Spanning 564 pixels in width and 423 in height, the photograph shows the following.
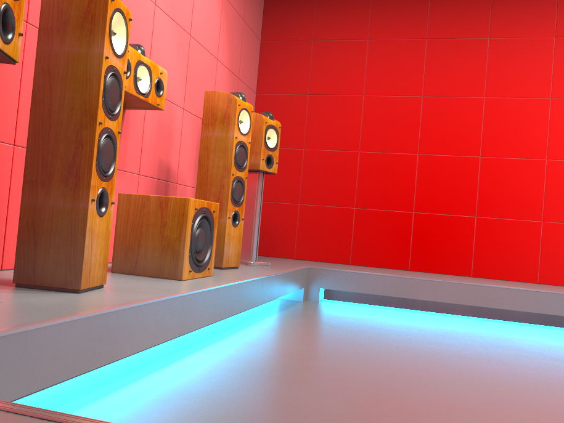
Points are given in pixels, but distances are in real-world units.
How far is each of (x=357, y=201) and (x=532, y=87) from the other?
1.69 metres

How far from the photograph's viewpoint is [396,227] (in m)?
4.71

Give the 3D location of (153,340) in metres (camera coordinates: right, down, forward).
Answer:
(-0.41, 0.41, 1.73)

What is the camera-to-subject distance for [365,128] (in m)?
4.82

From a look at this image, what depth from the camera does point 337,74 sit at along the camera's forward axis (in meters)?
4.91

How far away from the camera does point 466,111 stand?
4.62 m

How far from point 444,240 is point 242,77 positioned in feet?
7.22

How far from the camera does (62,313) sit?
1.35m

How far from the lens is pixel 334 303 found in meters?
4.00

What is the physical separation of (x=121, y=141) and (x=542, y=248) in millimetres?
3370

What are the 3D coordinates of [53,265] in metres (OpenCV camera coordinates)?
(-0.73, 0.17, 1.72)

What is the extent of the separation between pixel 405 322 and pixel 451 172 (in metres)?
1.73

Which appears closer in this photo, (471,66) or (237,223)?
(237,223)

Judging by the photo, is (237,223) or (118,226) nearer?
(118,226)

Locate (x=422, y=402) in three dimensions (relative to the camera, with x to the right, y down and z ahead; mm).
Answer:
(444, 604, 1742)

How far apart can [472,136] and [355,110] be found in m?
1.00

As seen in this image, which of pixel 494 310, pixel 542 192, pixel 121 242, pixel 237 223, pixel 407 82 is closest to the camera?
pixel 121 242

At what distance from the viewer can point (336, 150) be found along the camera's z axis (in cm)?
488

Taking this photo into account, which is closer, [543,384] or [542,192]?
[543,384]

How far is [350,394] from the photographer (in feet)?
5.74

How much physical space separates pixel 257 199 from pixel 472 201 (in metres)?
1.94

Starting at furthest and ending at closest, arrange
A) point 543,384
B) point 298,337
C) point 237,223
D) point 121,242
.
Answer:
point 237,223
point 298,337
point 121,242
point 543,384

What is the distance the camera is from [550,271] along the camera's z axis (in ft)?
14.4
